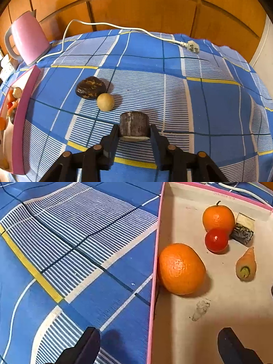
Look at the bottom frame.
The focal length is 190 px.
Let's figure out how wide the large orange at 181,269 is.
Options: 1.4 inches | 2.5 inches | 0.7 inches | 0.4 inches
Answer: 1.4 inches
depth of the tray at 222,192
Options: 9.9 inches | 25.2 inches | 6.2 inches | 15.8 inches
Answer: 9.9 inches
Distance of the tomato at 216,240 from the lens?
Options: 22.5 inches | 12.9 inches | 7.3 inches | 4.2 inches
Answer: 7.3 inches
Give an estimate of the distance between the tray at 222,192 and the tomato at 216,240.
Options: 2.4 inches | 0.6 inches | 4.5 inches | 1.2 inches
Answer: 4.5 inches
